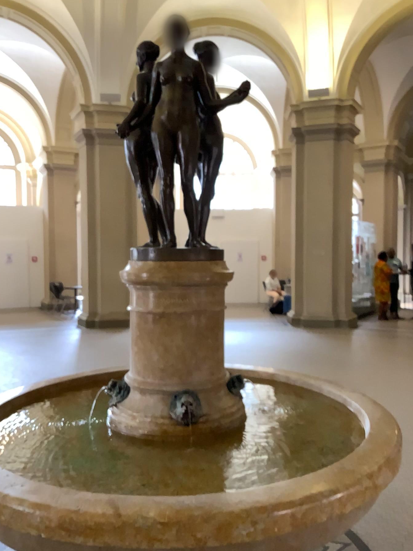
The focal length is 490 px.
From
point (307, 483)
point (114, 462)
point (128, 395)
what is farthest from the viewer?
point (128, 395)

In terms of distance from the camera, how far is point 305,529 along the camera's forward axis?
60.6 inches

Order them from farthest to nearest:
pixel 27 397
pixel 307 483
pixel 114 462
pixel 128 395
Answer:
pixel 27 397, pixel 128 395, pixel 114 462, pixel 307 483

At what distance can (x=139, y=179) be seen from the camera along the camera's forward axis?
7.65 ft

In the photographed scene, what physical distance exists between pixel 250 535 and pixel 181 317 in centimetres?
94

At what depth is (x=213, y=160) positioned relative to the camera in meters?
2.34

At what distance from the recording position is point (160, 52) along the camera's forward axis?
2.27 m

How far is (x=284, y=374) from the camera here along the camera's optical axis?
118 inches

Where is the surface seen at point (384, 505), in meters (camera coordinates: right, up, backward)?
(1.07, -1.38, -2.96)

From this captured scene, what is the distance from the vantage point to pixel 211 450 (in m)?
2.17

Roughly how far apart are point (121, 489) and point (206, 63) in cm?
191

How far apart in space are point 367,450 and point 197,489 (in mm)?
677

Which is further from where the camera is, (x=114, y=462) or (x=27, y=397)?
(x=27, y=397)

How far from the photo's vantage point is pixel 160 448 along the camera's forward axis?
2.15 meters

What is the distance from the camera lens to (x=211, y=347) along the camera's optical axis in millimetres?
2204

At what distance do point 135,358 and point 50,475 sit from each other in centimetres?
59

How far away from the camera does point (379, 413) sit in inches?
85.6

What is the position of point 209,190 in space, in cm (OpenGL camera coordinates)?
(1, 40, -235)

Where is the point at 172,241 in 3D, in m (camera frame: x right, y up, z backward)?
(-0.16, 0.16, -2.24)

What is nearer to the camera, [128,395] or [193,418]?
[193,418]

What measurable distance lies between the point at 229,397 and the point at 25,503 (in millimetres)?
1046

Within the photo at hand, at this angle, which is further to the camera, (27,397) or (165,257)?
(27,397)

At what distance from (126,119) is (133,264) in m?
0.64
